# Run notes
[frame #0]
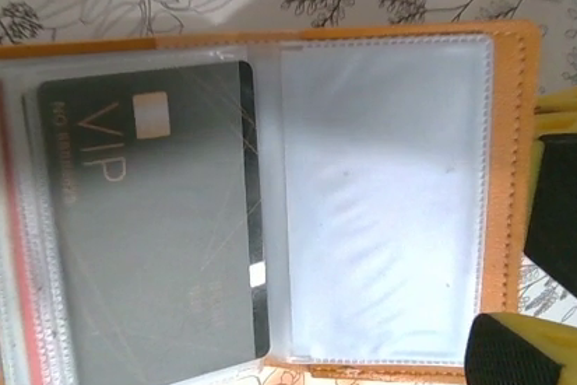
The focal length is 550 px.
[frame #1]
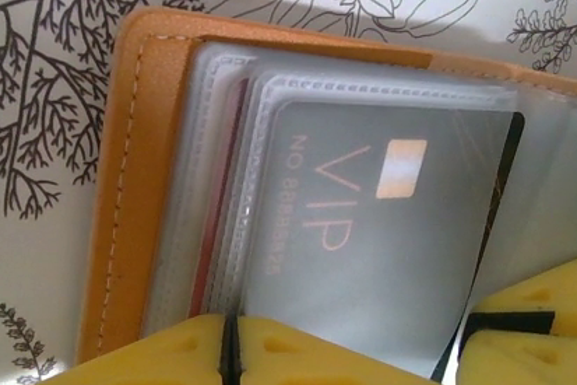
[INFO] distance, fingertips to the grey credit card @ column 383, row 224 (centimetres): 3.4
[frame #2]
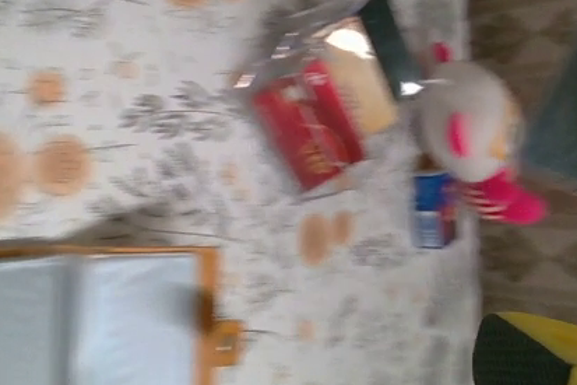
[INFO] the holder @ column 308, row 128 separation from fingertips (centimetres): 28.7
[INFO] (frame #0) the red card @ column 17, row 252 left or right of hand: left
